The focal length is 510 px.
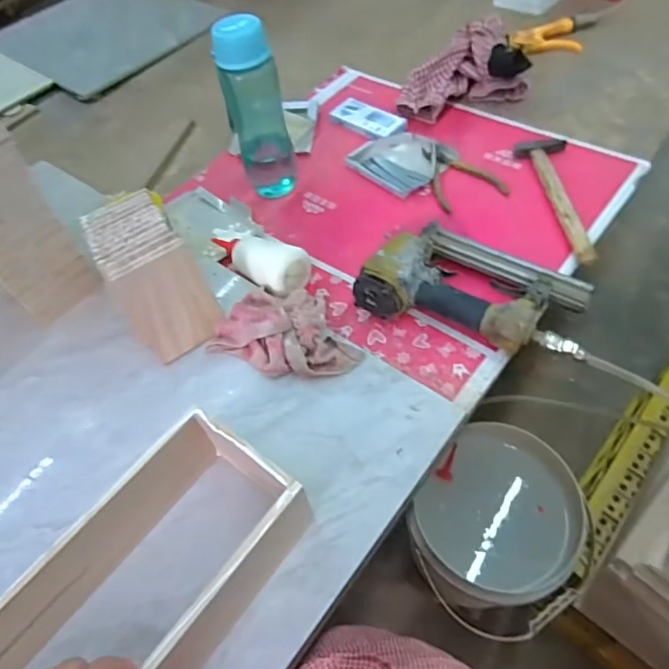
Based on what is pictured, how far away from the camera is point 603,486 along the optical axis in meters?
0.849

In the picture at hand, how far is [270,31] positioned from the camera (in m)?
1.211

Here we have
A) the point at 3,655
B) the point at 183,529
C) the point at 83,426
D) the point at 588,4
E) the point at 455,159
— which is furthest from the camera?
the point at 588,4

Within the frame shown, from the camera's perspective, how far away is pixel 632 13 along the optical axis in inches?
39.90

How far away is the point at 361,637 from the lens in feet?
1.625

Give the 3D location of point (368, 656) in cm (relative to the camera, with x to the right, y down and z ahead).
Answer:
(3.0, 28.2, 45.0)

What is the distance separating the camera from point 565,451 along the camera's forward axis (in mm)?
1228

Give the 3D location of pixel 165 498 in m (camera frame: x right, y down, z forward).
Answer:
(-0.160, 0.155, 0.487)

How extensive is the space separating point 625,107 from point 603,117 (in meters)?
0.041

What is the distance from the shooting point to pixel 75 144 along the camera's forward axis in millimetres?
931

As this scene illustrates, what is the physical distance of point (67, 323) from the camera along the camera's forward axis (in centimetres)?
60.7

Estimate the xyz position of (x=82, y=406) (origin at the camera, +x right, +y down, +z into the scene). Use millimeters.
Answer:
(-281, 80, 572)

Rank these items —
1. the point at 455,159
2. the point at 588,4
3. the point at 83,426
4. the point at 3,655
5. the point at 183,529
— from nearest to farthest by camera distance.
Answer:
the point at 3,655
the point at 183,529
the point at 83,426
the point at 455,159
the point at 588,4

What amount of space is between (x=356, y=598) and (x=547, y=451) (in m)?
0.444

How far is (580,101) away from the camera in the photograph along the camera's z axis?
0.855m

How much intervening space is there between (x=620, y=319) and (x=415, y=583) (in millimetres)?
979

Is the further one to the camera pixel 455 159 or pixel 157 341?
pixel 455 159

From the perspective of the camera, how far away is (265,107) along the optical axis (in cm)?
69.0

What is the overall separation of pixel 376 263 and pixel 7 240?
1.315 ft

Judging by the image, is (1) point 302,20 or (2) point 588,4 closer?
(2) point 588,4

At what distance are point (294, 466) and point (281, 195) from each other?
44.1 cm

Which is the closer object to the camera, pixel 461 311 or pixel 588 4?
pixel 461 311

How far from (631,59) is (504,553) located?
88.2 centimetres
